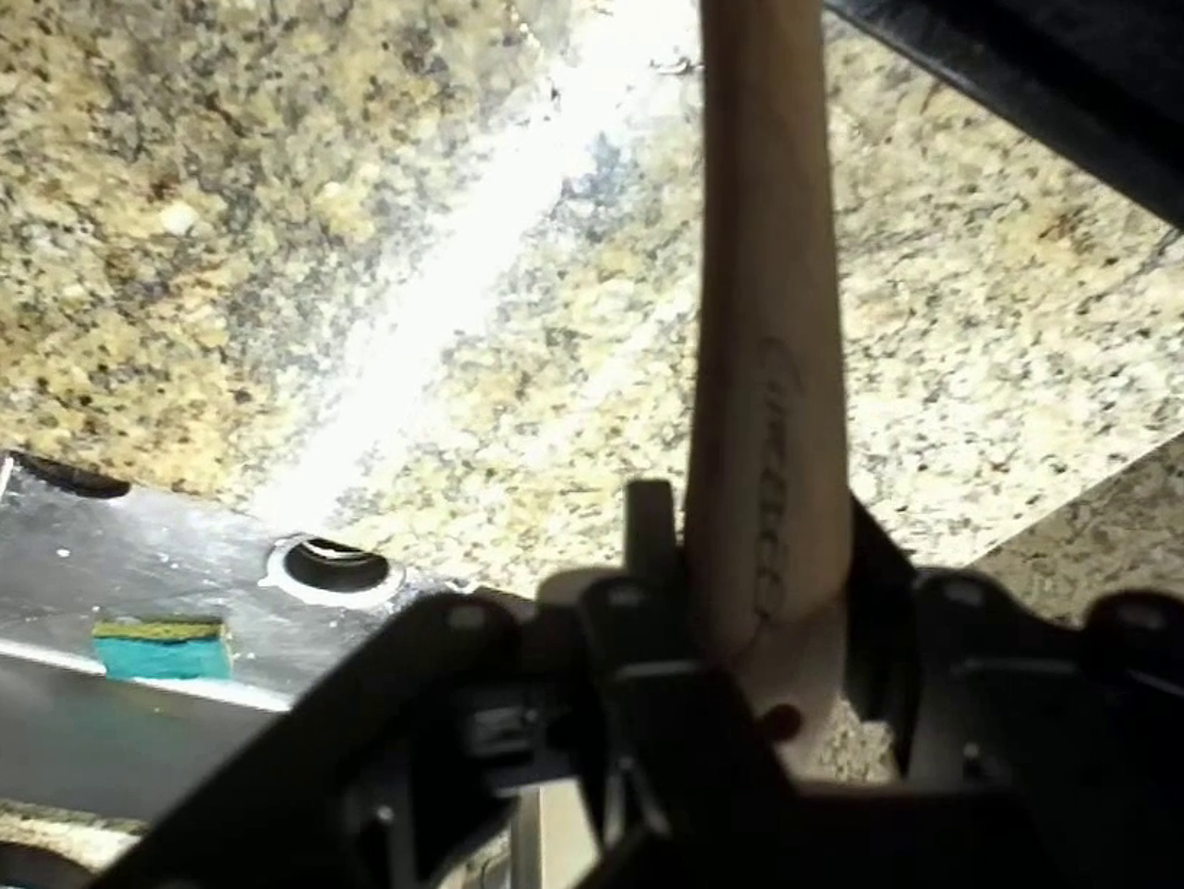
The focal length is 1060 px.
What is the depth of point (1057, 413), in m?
0.529
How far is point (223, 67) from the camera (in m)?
0.369
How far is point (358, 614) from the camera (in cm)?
97.4
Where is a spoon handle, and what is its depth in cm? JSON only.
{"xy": [773, 291], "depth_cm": 14.4}
